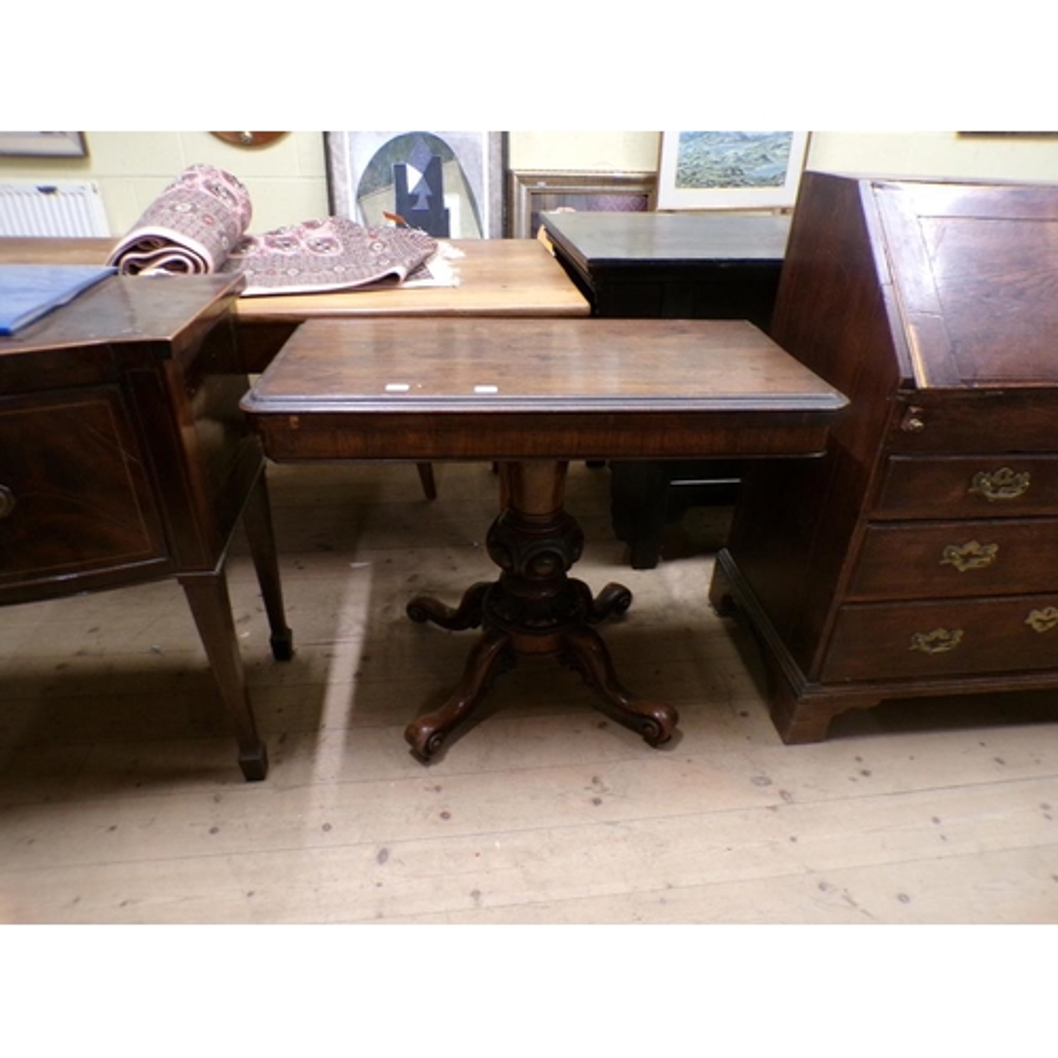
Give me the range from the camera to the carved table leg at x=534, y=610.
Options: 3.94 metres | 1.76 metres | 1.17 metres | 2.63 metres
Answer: 1.76 metres
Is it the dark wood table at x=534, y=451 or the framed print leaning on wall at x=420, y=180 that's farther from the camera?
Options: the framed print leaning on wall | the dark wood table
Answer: the framed print leaning on wall
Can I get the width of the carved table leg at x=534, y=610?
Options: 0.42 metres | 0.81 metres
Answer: 0.42 metres
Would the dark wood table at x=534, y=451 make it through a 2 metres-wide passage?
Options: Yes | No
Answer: Yes
